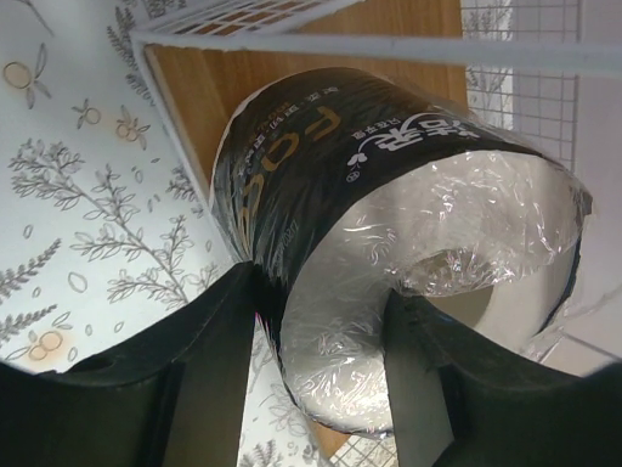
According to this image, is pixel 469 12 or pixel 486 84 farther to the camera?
pixel 486 84

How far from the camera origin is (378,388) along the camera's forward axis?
13.8 cm

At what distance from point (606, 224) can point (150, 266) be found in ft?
1.157

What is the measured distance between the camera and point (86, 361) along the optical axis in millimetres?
78

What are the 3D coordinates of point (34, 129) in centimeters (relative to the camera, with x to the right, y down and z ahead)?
(-10.0, -3.8, 17.2)

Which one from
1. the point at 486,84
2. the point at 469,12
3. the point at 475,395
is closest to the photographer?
the point at 475,395

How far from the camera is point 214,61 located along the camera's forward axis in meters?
0.192

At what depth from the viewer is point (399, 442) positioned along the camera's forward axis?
0.109 m

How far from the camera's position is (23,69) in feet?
0.538

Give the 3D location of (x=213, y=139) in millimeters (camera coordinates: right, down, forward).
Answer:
(-42, -40, 204)

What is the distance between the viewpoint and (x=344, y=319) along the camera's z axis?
0.395 feet

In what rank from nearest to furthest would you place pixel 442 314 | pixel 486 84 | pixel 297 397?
pixel 442 314, pixel 297 397, pixel 486 84

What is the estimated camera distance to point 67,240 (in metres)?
0.191

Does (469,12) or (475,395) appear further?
(469,12)

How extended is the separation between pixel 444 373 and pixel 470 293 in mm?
76

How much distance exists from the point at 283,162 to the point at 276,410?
0.218 metres

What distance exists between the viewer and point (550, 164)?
0.403 feet

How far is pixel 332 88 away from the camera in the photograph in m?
0.151

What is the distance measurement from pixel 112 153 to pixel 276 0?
88 mm

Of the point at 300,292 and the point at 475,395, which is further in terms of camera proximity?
the point at 300,292

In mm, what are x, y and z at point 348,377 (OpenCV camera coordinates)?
(10, 39, 130)

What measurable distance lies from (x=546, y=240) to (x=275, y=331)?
78mm

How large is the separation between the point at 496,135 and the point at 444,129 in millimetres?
15
